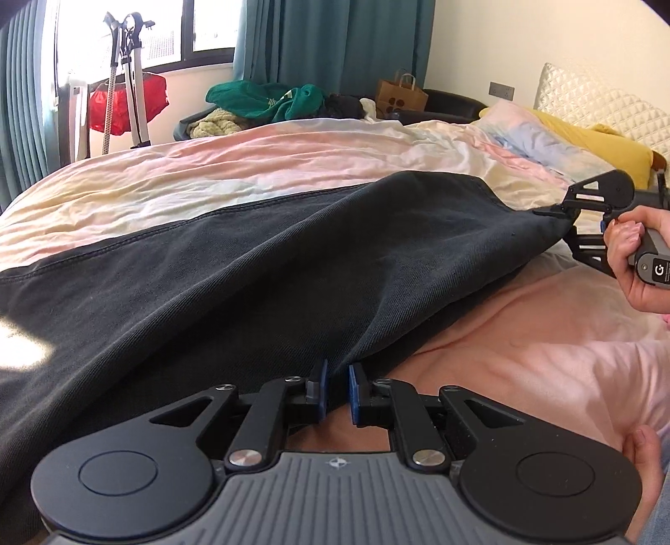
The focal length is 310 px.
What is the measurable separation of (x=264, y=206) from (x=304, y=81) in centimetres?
163.4

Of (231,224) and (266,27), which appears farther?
(266,27)

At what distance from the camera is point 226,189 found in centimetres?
40.3

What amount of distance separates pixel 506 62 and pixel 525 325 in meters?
1.823

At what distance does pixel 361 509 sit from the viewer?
0.151 feet

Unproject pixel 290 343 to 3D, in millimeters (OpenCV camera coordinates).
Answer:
(-28, 29, 174)

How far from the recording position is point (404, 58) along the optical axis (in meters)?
1.664

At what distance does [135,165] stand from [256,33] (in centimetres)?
134.2

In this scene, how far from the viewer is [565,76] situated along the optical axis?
0.910 m

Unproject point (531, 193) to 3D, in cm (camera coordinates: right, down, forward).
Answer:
(41.2, -21.4, 55.9)

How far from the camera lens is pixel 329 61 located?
4.831ft

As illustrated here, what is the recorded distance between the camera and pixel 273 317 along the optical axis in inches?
7.30

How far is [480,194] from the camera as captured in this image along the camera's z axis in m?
0.403

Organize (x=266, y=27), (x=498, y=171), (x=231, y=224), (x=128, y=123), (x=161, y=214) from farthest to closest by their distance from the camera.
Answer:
(x=266, y=27), (x=128, y=123), (x=498, y=171), (x=161, y=214), (x=231, y=224)

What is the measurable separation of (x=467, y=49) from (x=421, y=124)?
1233mm

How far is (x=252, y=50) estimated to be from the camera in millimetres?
1242

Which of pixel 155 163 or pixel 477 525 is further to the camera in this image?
pixel 155 163

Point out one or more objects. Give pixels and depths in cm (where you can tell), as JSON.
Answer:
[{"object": "bed", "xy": [260, 167], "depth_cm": 46.8}, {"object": "black trousers", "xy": [260, 268]}]
